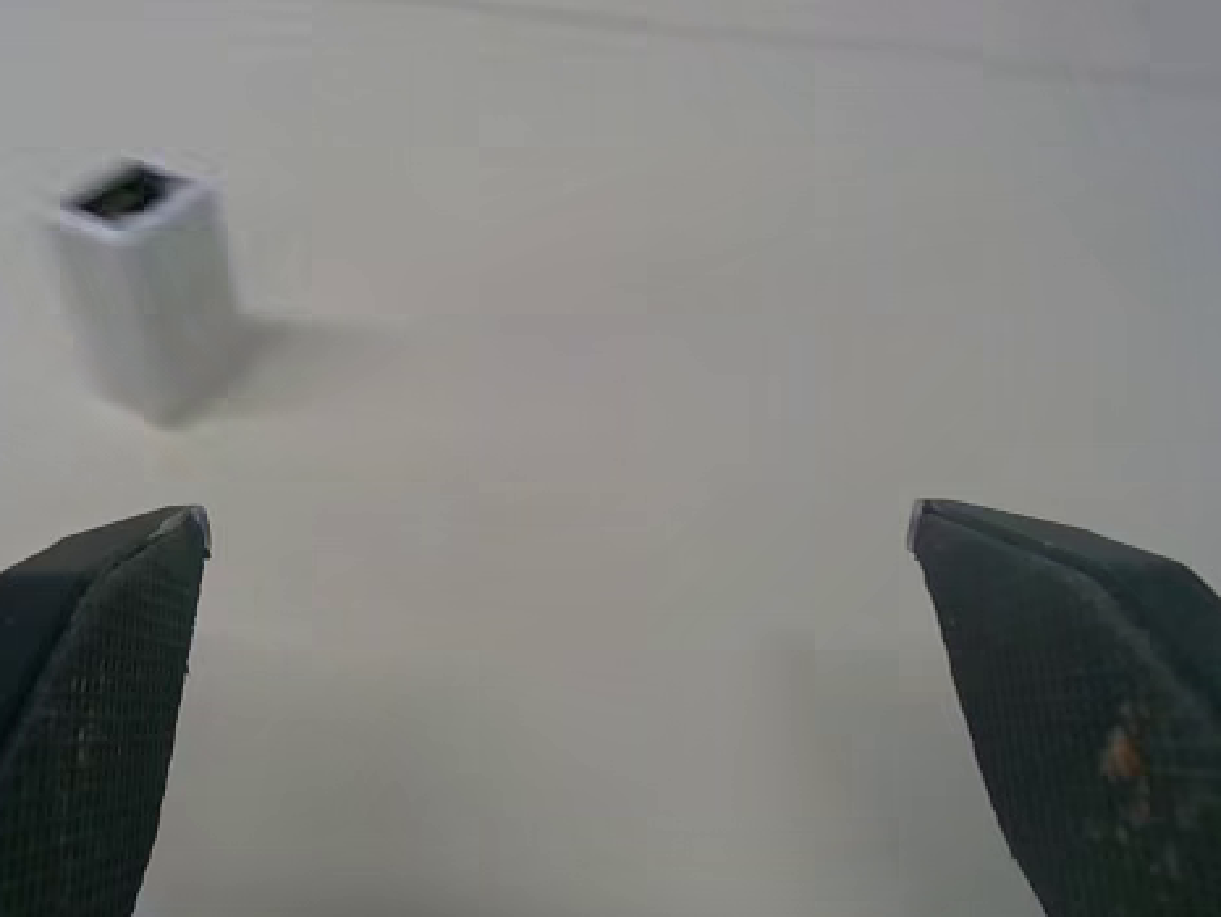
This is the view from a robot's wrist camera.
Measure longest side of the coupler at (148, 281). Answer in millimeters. approximately 37 mm
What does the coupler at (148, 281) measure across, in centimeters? approximately 2.5 cm
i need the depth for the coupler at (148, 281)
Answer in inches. approximately 5.5 in
